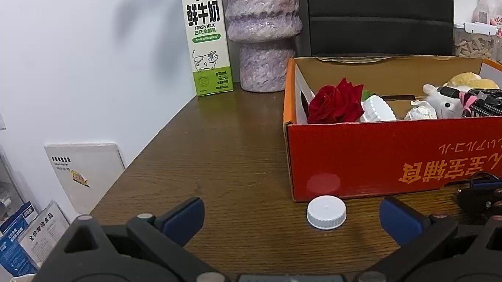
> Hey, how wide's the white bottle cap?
2.9 centimeters.
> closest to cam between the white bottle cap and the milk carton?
The white bottle cap.
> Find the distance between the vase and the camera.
41.2 centimeters.
